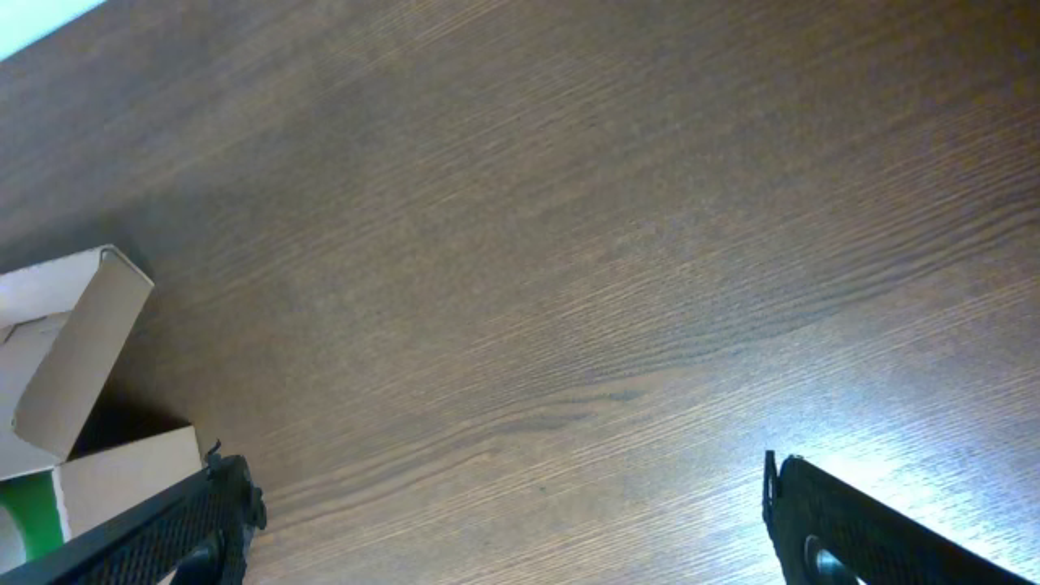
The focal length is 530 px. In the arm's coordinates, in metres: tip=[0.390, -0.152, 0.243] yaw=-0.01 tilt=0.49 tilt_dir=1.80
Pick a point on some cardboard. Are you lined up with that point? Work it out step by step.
Cardboard: pixel (56, 358)
Going straight down, the gripper lands at: (564, 361)
Gap right in the picture: about -0.280 m
Gap up in the picture: about 0.004 m
Picture right, in the arm's axes = (cos(yaw), sin(yaw)) = (cos(-0.01), sin(-0.01)) = (1.000, -0.010)
Picture up, in the arm's axes = (-sin(yaw), cos(yaw)) = (0.010, 1.000)
Move = gap right * picture right + gap up * picture up = -0.280 * (1.000, -0.010) + 0.004 * (0.010, 1.000) = (-0.280, 0.007) m
New position = tip + move = (0.390, -0.152) + (-0.280, 0.007) = (0.110, -0.145) m
Distance to move = sqrt((-0.280)^2 + 0.007^2) = 0.280 m
Lined up (within 0.02 m)? 0.280 >= 0.02, so no
